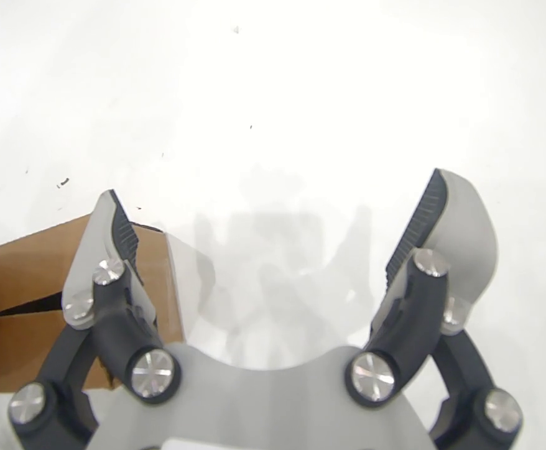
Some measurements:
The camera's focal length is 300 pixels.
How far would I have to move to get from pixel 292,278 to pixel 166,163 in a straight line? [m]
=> Around 0.134 metres.
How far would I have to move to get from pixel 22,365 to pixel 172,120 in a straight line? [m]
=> Around 0.192 metres.
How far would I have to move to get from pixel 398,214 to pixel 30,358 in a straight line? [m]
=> Around 0.222 metres.
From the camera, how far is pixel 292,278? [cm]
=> Roughly 21.5 centimetres from the viewpoint.
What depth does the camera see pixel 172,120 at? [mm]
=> 244 millimetres, roughly.
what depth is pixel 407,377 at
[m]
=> I'd estimate 0.068 metres.
